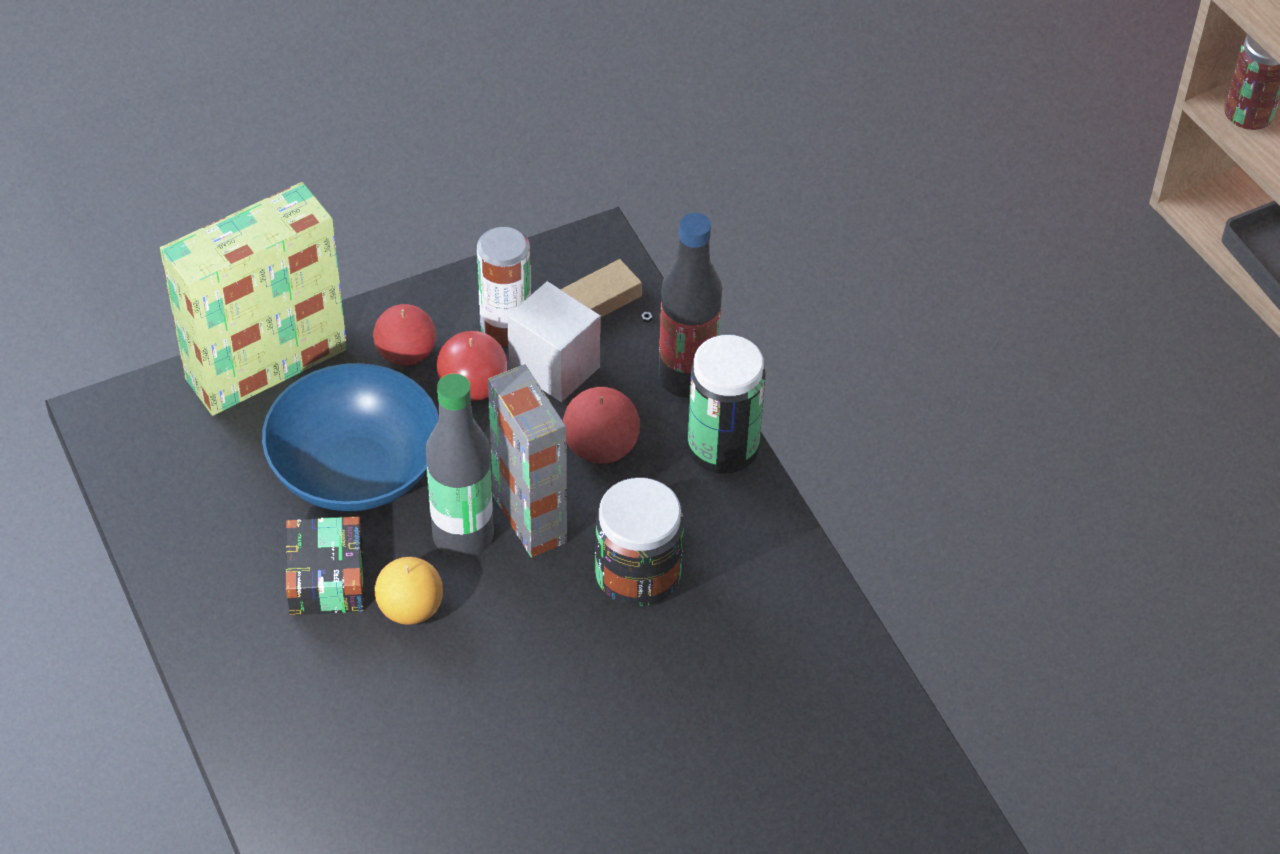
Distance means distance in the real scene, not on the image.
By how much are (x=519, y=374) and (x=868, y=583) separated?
3.826ft

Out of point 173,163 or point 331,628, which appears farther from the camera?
point 173,163

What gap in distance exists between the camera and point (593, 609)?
248.1cm

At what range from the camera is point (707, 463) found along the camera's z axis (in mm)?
2569

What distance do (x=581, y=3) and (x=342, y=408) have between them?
170.1 centimetres

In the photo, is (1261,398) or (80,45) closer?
(1261,398)

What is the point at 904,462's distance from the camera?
11.805 feet

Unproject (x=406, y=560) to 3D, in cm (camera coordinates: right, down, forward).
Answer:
(-22.1, 12.7, 244.4)

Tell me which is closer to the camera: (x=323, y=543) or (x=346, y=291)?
(x=323, y=543)

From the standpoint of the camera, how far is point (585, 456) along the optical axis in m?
2.56

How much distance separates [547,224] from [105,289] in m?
0.66

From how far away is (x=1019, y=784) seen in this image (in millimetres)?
3286

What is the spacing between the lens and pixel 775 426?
3633mm

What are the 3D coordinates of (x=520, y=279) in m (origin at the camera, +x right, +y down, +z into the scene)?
(-0.121, -0.149, 2.600)

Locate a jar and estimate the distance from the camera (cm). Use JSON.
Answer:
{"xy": [726, 404], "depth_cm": 248.8}

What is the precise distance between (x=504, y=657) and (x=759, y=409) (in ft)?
1.15

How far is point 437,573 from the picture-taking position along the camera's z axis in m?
2.45

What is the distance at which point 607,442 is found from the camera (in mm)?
2539
